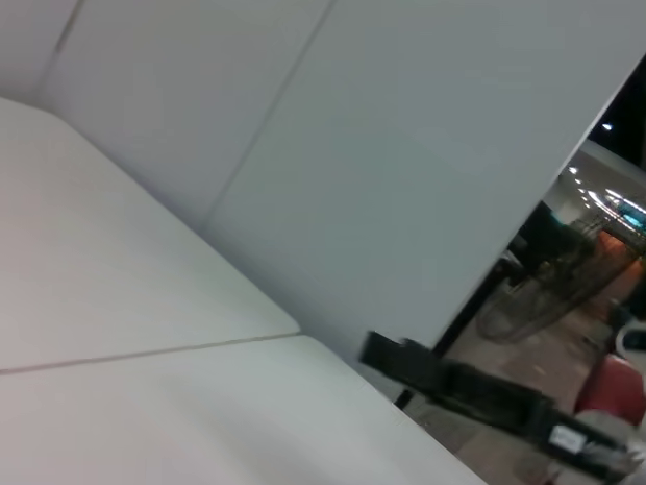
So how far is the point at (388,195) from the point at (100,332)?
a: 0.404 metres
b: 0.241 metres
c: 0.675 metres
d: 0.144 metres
a: 0.404 metres
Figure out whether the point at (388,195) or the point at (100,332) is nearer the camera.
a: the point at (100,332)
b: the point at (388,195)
a: the point at (100,332)
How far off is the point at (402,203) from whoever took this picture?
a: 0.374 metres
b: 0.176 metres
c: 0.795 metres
c: 0.795 metres
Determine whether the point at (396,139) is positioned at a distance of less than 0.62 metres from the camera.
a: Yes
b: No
b: No
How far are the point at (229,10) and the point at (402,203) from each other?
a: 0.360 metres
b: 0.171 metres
a: 0.360 metres
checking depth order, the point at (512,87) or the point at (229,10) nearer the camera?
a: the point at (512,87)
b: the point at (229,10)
a: the point at (512,87)
